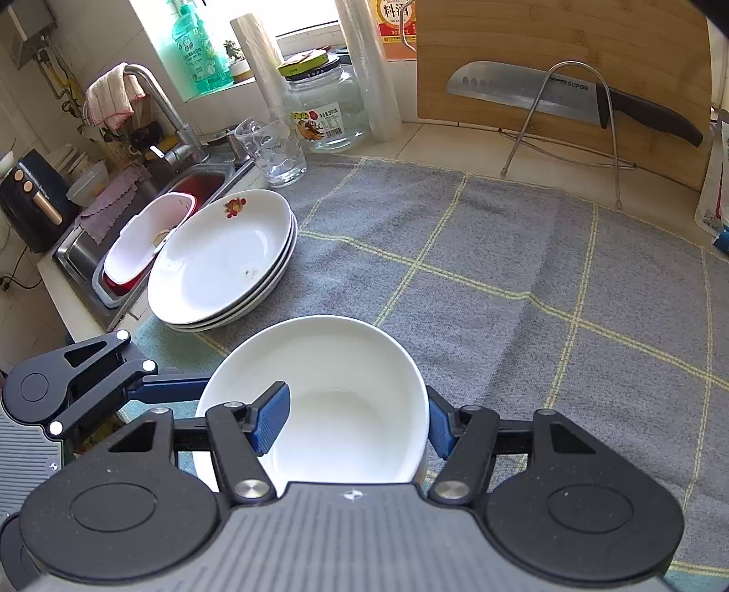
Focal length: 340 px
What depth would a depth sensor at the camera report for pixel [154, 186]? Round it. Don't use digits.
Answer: eighty-four centimetres
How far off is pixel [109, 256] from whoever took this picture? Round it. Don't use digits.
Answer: fifty-three centimetres
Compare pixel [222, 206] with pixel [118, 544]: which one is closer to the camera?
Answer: pixel [118, 544]
